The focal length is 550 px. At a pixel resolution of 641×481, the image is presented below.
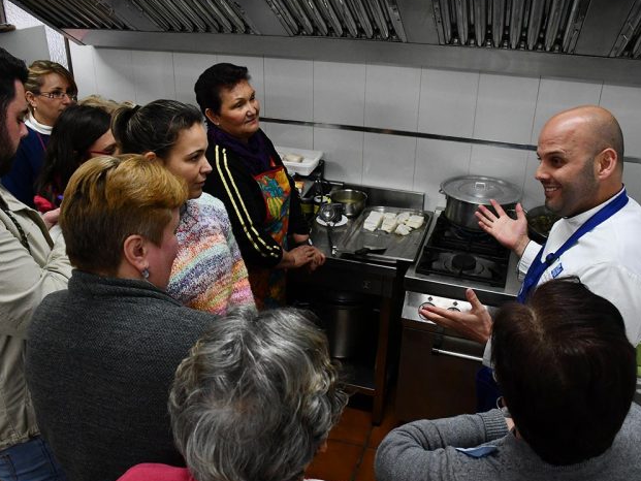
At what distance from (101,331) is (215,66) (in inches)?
50.3

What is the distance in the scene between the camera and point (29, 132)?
2.11 metres

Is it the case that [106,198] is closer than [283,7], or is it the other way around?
[106,198]

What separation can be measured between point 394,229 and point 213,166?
38.8 inches

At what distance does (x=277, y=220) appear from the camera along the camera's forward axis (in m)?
2.07

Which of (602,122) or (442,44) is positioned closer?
(602,122)

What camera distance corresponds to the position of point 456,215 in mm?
2324

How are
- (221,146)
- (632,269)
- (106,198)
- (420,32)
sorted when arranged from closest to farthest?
(106,198), (632,269), (221,146), (420,32)

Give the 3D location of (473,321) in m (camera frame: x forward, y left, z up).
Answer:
(1.48, -0.41, -0.22)

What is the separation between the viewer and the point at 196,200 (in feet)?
4.75

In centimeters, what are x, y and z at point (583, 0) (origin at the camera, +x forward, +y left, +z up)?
(189, -91, 83)

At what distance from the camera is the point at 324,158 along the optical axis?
276cm

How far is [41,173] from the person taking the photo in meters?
1.83

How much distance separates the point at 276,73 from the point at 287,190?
0.83m

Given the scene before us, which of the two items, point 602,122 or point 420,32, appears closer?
point 602,122

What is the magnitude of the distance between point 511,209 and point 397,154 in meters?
0.60

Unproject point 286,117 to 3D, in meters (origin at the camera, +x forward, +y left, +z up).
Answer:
(2.73, 0.17, 0.61)

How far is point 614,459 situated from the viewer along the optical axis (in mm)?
828

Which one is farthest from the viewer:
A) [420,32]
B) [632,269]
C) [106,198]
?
[420,32]

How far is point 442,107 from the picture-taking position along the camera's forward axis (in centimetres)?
248

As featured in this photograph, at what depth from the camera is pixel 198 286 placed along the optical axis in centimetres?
134

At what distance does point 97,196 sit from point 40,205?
3.12 feet

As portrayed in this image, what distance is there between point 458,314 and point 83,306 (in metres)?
0.96
